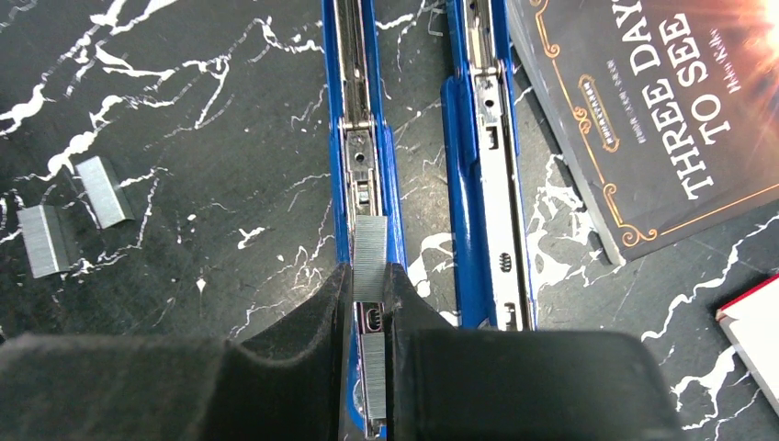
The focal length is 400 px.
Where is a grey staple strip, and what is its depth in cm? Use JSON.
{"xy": [368, 262], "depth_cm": 14.9}
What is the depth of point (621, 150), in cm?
19.1
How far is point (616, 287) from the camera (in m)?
0.198
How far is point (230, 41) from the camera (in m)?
0.205
